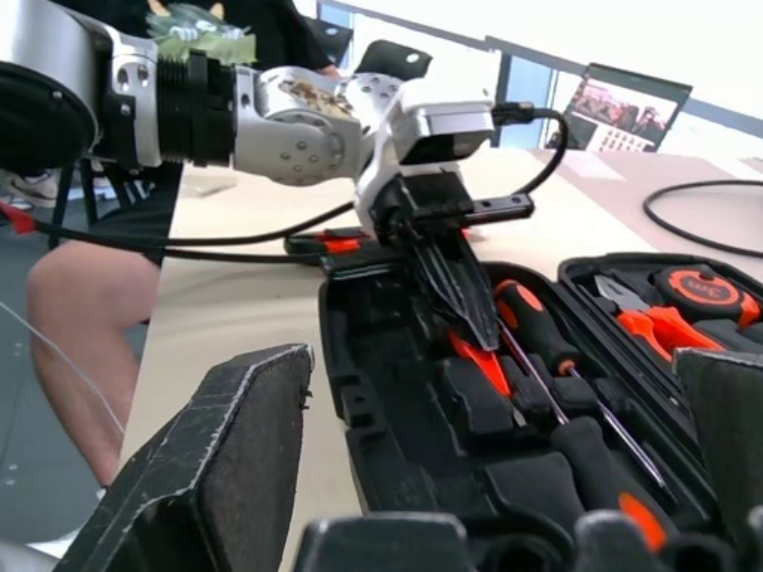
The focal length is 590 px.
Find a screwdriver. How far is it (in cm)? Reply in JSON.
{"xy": [606, 487], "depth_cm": 22.9}
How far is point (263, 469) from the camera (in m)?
0.075
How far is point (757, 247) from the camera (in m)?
0.558
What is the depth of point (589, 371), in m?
0.302
